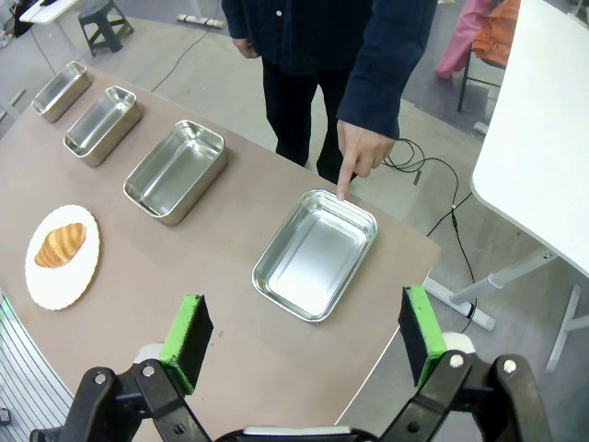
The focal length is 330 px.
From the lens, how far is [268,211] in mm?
562

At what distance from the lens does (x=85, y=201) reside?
60.6 centimetres

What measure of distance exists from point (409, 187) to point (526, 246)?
69.7 centimetres

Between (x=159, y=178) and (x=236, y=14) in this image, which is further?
(x=236, y=14)

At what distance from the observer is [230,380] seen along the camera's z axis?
0.46m

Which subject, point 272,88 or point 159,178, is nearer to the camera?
point 159,178

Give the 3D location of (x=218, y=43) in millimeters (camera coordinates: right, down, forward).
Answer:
(-551, -1330, 2105)

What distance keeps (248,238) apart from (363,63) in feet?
1.08

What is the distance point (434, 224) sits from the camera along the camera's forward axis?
1484 mm

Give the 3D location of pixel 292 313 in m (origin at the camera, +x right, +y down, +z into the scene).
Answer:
(-0.004, 0.121, 0.457)

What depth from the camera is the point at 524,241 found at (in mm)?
1401

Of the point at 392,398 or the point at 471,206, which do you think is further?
the point at 471,206

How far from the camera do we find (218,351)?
481 mm

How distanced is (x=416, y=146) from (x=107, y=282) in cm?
158.2

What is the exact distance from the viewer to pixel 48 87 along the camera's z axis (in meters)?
0.72

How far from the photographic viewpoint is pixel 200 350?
0.12m

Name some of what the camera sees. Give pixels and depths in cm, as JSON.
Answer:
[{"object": "container", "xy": [315, 253], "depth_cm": 52.8}]

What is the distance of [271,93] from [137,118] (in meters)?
0.51
